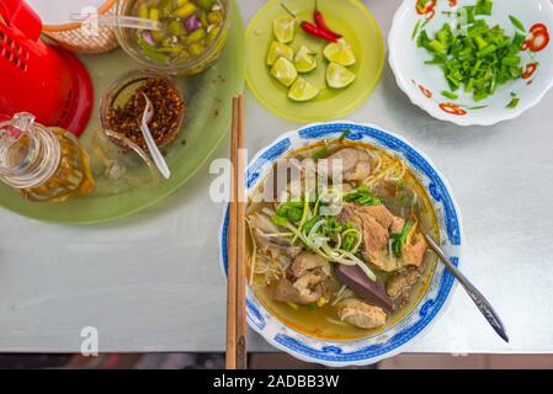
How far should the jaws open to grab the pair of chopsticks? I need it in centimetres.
1.3cm
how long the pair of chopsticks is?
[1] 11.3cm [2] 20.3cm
[2]
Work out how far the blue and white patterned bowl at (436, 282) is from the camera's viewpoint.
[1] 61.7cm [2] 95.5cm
[1]
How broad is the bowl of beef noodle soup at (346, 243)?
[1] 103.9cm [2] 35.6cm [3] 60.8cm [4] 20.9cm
[4]
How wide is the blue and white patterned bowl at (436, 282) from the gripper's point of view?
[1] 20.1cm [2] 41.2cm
[1]
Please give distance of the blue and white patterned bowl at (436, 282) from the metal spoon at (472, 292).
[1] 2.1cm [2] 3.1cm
[2]
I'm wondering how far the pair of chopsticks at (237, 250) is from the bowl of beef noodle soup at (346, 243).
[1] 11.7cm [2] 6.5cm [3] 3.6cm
[1]
